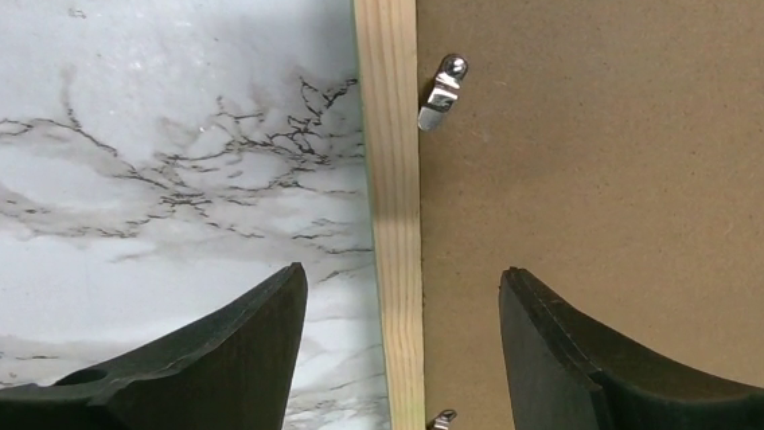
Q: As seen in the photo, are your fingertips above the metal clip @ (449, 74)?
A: no
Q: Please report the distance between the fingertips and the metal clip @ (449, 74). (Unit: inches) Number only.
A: 2.4
